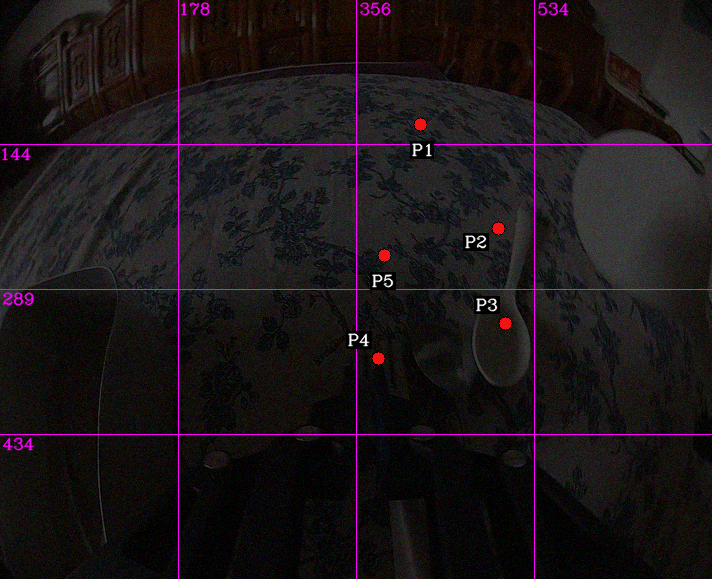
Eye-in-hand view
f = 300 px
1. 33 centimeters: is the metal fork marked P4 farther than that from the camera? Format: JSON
{"estimate": false}
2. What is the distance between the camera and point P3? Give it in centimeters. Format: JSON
{"estimate_cm": 13.6}
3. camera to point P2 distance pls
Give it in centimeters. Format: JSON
{"estimate_cm": 18.9}
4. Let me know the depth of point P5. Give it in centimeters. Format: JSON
{"estimate_cm": 16.9}
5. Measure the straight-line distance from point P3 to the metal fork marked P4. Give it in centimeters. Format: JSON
{"estimate_cm": 6.7}
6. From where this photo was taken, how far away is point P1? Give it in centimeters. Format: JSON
{"estimate_cm": 27.5}
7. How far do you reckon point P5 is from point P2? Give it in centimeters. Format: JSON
{"estimate_cm": 8.9}
